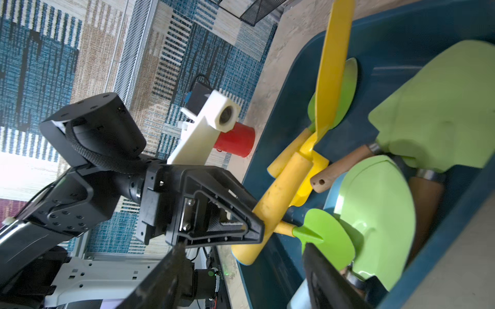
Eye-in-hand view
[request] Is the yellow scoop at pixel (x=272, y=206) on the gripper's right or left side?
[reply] For the yellow scoop at pixel (x=272, y=206), it's right.
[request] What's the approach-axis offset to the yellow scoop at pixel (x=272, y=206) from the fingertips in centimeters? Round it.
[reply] 5 cm more.
